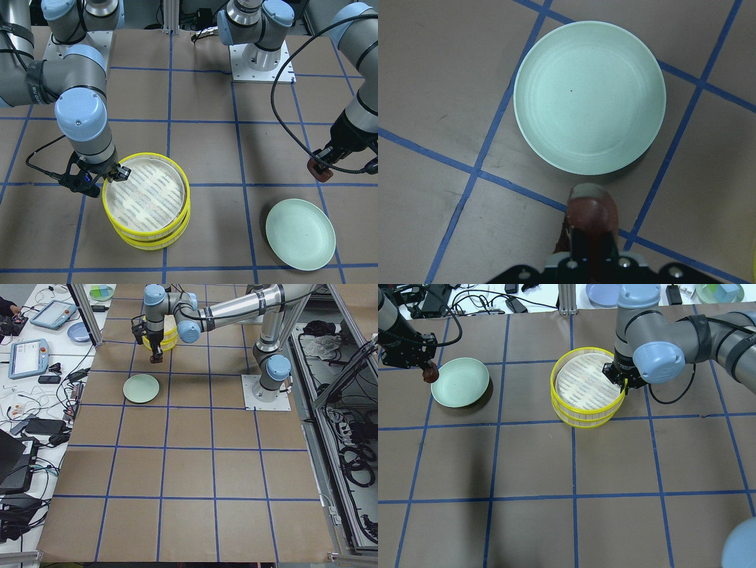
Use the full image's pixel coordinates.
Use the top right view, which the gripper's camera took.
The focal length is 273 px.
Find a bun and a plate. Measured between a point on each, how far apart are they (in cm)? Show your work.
Bun: at (592, 215), depth ~ 14.5 cm
Plate: at (590, 98), depth ~ 37.6 cm
Offset in the image plane ~ 10.0 cm
Depth offset = 37.6 - 14.5 = 23.1 cm
Distance = sqrt(offset in the image plane**2 + depth offset**2) = sqrt(10.0**2 + 23.1**2) = 25.2 cm
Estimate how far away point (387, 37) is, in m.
0.365
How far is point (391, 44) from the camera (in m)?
0.366
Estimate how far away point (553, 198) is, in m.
0.385
